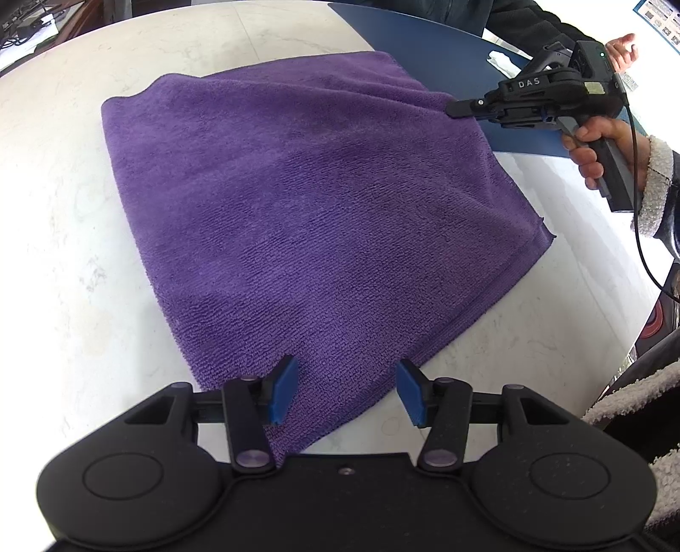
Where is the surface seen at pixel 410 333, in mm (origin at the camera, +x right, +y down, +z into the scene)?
(40, 26, 191)

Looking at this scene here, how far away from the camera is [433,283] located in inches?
8.17

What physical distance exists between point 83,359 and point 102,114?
0.21 meters

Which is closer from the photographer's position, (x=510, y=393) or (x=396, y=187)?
(x=510, y=393)

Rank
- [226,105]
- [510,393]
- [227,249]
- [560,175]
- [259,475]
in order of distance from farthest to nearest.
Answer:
[560,175], [226,105], [227,249], [510,393], [259,475]

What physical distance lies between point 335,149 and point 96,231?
0.604 ft

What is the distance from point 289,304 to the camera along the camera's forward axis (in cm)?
17.9

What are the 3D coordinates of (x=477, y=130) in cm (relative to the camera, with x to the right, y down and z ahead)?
(13.7, -16.7, 28.1)

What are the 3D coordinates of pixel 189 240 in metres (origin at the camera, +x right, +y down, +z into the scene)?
(-0.094, -0.030, 0.175)

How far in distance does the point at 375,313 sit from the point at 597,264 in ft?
1.02

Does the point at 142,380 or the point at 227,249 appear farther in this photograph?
the point at 227,249

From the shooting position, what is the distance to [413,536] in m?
0.04

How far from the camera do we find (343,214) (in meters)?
0.21

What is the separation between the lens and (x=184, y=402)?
0.262 ft

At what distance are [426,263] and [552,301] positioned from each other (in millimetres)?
141

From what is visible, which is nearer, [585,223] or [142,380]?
[142,380]

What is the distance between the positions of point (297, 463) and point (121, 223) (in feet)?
0.63

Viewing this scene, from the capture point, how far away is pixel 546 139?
383mm

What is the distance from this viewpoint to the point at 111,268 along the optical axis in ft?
0.52

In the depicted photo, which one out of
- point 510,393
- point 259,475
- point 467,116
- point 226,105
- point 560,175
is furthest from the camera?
point 560,175

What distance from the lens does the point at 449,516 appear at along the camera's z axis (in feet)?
0.15

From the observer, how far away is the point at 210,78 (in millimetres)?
233

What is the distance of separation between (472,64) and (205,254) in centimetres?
54.7
